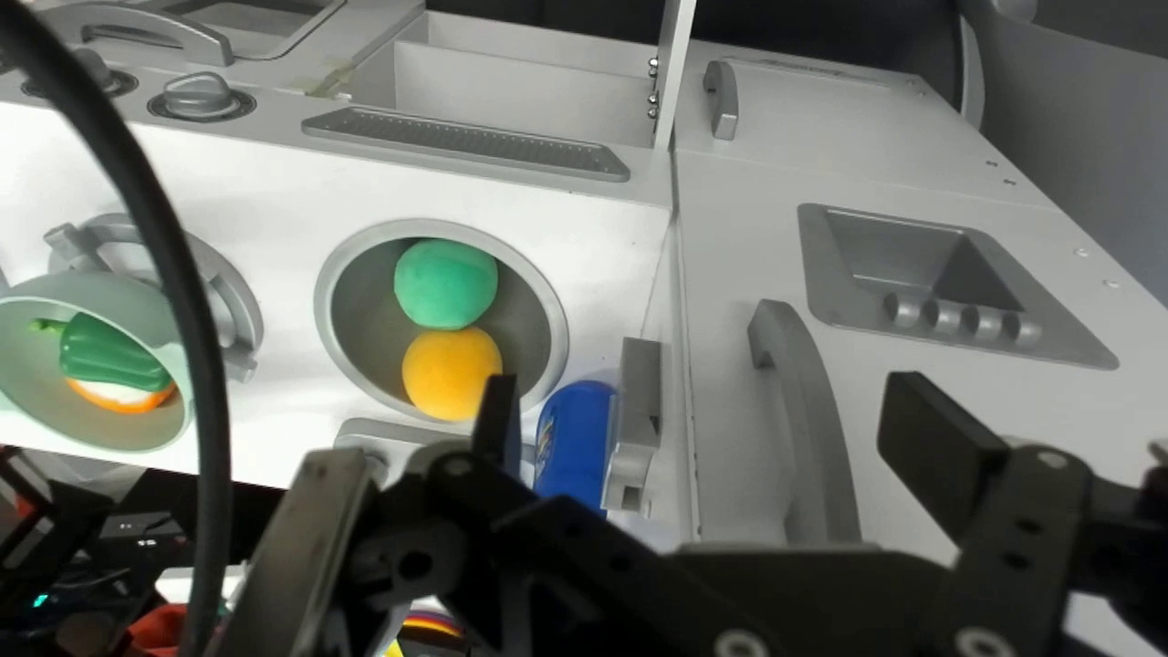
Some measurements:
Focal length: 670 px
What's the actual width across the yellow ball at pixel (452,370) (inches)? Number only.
2.6

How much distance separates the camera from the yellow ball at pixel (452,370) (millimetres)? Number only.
429

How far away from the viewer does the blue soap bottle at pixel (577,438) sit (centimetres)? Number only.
38.1

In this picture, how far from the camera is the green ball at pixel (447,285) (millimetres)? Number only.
415

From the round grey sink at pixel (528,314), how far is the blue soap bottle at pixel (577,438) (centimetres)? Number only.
8.9

